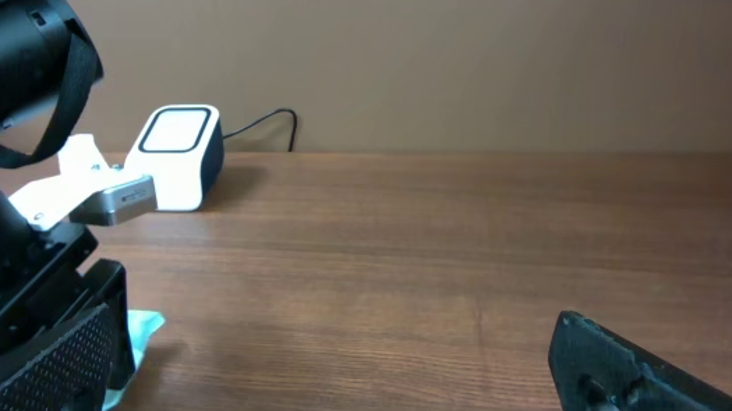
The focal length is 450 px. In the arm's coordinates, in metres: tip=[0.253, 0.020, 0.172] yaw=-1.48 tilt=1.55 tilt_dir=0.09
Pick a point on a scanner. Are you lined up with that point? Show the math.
Scanner: at (177, 155)
Spot straight below the gripper: below the picture
Gap right in the picture ≈ -0.177 m
Gap up in the picture ≈ 0.382 m
Picture right, in the arm's axes = (cos(yaw), sin(yaw)) = (cos(-1.48), sin(-1.48)) = (0.091, -0.996)
Picture up, in the arm's axes = (-sin(yaw), cos(yaw)) = (0.996, 0.091)
Move = gap right × picture right + gap up × picture up = -0.177 × (0.091, -0.996) + 0.382 × (0.996, 0.091) = (0.364, 0.211) m
New position = tip + move = (0.253, 0.020) + (0.364, 0.211) = (0.617, 0.231) m
Distance to move = √(0.364² + 0.211²) = 0.421 m
Lined up (within 0.02 m)? 0.421 ≥ 0.02, so no
